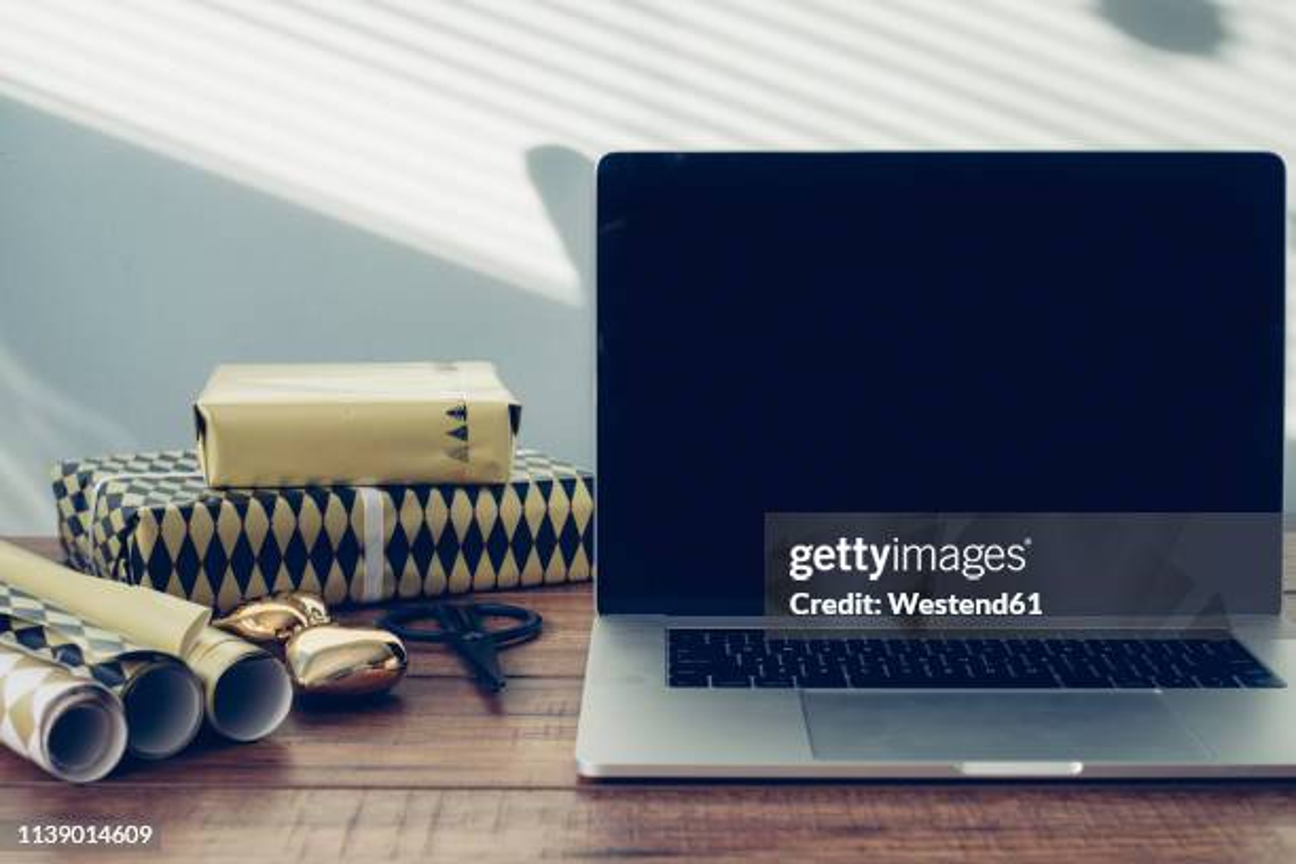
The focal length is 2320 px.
Input: At what distance from the camera does the laptop keyboard appear (inches)? Roughly is fine. Just the number.
Output: 42
Input: Of the gold egg-shaped ornament @ (346, 661) and the wrapped gift box @ (320, 530), which sits deeper in the scene?
Output: wrapped gift box
Input: Please report the distance between the lens and the scissors. Report lengths in inches. Roughly is fine. Just the number.
Output: 45
Input: please estimate depth for the blank black laptop screen
Report lengths in inches. Roughly is fine. Just the number.
Output: 44
Input: Camera distance of pixel (788, 253) (inches)? Roughly is fine. Just the number.
Output: 44
Input: Find the distance between pixel (441, 534) and the camera. Report lengths in inches. Roughly is fine. Just the number.
Output: 49
Input: Guess how far pixel (907, 369) is from the lens. Report lengths in inches. Roughly is fine. Just the number.
Output: 44
Input: Quick sanity check: pixel (1212, 581) more than 30 inches out from the camera?
Output: yes
